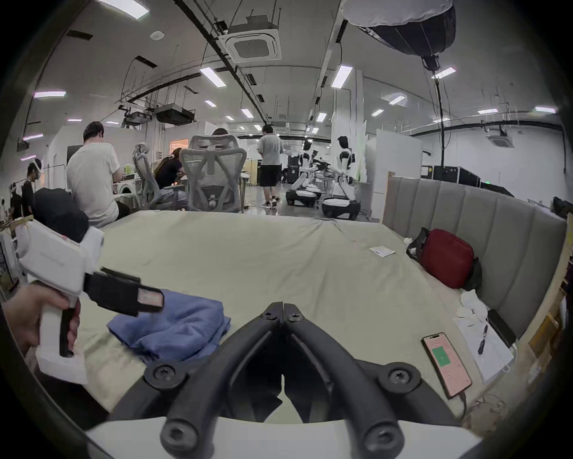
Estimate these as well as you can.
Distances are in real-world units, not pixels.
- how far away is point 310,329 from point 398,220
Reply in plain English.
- 41.1 inches
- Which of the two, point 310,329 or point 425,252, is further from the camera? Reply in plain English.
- Point 425,252, by depth.
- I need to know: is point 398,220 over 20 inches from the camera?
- yes
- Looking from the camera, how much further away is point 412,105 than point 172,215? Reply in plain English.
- It's 140.2 inches farther away.
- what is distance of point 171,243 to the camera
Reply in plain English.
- The depth is 23.8 inches.
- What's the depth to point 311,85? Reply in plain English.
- Looks like 200.1 inches.
